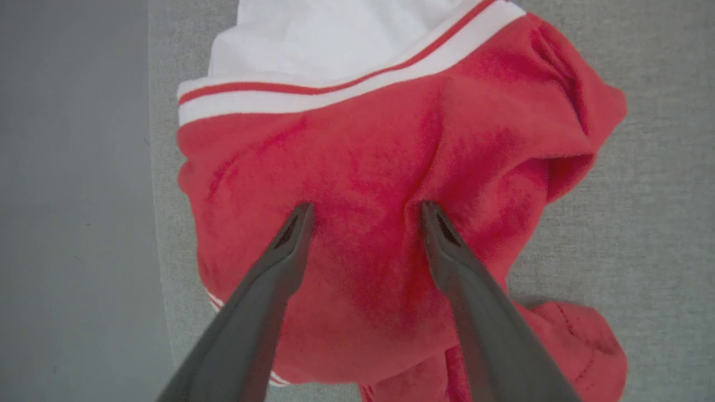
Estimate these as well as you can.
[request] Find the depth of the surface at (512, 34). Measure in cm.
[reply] 10.7 centimeters
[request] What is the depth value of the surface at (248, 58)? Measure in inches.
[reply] 4.9 inches
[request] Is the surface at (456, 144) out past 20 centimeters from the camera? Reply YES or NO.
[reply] NO
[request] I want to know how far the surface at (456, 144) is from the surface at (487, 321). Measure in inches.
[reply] 2.5 inches
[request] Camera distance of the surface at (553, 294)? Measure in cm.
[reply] 12.2 centimeters
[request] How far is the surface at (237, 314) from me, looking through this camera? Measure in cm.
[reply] 6.3 centimeters
